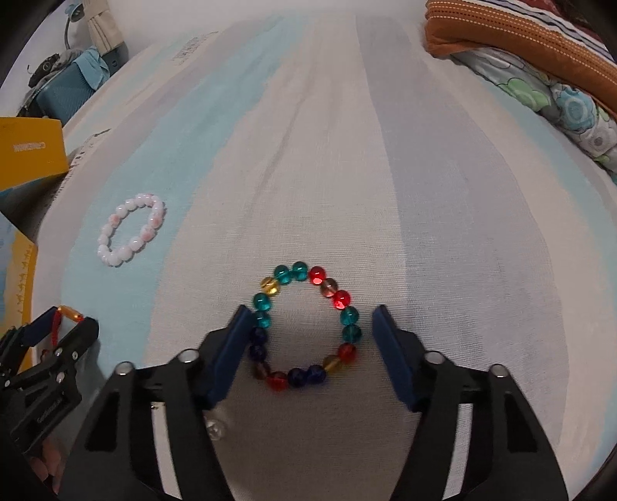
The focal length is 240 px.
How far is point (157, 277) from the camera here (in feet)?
0.43

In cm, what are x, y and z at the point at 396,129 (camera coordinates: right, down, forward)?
(8.1, -12.1, 20.4)

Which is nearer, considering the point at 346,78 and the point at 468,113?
the point at 468,113

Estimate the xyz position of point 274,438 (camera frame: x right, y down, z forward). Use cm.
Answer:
(-2.0, 9.2, 8.9)

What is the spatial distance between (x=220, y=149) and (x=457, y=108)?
0.31 m

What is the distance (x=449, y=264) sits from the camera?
0.13m

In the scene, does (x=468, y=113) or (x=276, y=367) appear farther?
(x=468, y=113)

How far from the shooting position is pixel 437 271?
130 millimetres

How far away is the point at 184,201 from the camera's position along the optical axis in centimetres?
16.4

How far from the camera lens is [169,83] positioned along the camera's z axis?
351mm

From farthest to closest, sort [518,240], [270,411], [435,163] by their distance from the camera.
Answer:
[435,163] → [518,240] → [270,411]

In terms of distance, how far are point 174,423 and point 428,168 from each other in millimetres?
218

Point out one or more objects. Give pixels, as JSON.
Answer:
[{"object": "red cord bracelet", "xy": [64, 318]}]

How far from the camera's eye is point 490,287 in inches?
4.82

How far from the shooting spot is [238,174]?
17.5 centimetres

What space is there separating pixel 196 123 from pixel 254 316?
24.8 centimetres

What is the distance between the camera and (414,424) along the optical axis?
9.0 centimetres

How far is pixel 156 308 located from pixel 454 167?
25.6cm
